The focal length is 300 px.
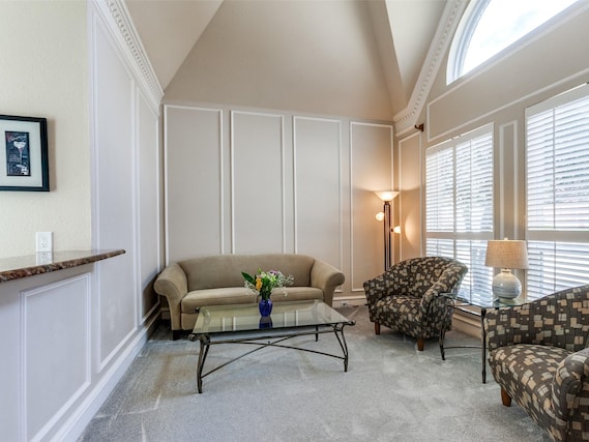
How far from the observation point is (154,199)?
366 cm

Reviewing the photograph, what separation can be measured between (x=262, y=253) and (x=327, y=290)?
113 cm

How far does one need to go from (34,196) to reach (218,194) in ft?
7.81

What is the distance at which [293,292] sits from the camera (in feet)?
11.5

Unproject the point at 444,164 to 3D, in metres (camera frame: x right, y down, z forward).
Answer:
(1.81, -0.69, 3.57)

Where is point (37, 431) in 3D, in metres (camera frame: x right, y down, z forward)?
(-1.17, 0.96, 1.43)

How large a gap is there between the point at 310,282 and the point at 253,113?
2445 millimetres

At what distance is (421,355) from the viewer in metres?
2.71

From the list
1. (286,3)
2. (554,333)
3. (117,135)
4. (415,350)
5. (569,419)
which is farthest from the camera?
(286,3)

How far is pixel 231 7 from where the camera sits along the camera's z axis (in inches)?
135

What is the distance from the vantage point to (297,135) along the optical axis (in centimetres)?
437

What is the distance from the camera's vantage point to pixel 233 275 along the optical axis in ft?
12.7

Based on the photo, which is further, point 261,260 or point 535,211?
point 261,260

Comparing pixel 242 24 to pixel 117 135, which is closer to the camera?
pixel 117 135

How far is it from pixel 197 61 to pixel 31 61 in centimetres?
230

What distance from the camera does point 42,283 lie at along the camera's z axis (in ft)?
4.84

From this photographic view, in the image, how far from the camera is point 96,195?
1962 millimetres

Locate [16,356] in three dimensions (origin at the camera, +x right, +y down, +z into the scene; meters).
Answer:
(-1.16, 0.56, 1.30)

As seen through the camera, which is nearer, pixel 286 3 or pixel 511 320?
pixel 511 320

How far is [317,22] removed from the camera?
11.9 feet

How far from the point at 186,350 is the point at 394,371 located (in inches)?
75.8

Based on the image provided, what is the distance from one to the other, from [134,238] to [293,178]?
225 centimetres

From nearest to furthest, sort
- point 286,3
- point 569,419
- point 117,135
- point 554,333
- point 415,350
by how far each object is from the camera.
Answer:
point 569,419, point 554,333, point 117,135, point 415,350, point 286,3
